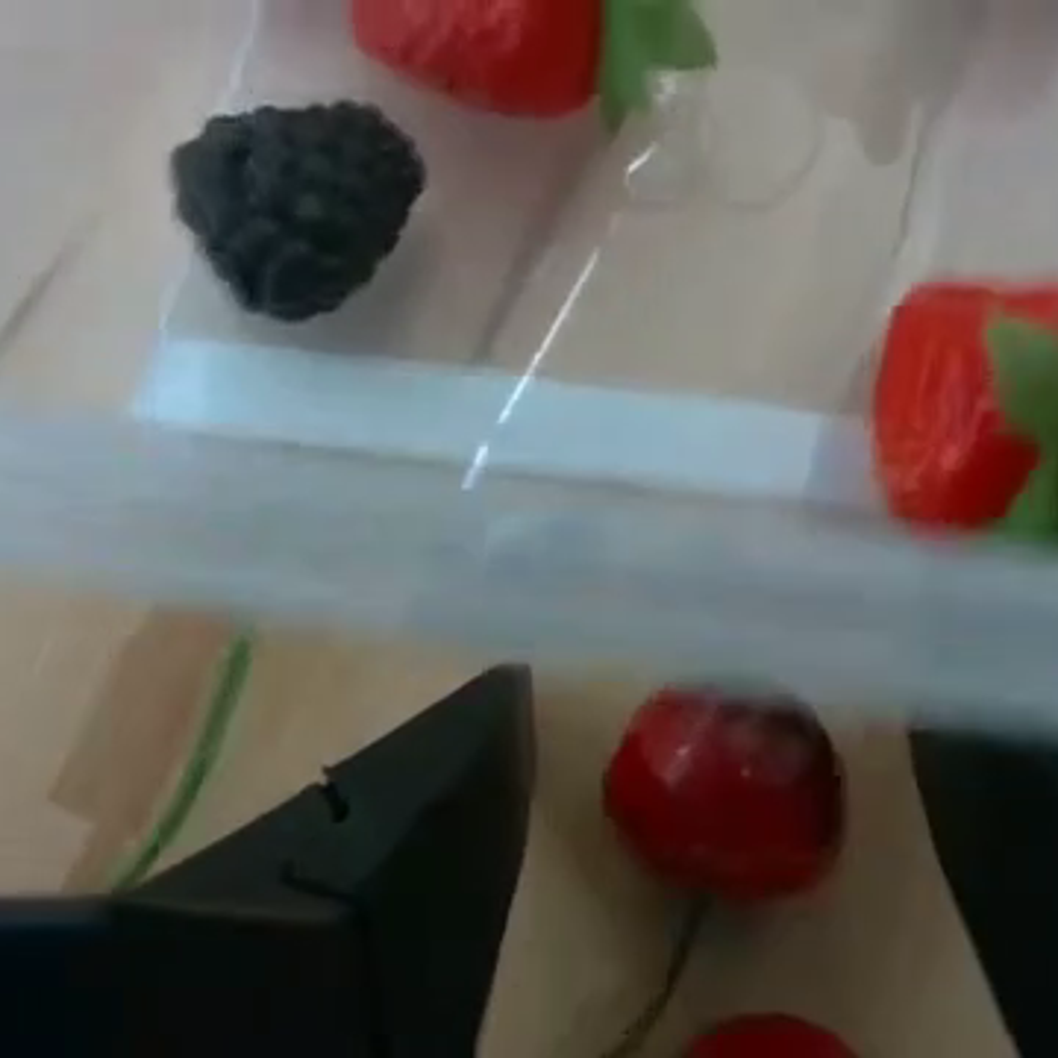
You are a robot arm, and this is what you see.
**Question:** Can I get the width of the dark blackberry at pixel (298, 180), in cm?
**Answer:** About 2.9 centimetres, judging by the image.

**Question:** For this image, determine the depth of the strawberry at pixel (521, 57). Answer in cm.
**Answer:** I'd say 12.5 centimetres.

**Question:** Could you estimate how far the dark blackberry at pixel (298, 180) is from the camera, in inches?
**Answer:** The depth is 4.6 inches.

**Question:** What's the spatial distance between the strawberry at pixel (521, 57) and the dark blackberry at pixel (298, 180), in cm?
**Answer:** About 3.4 centimetres.

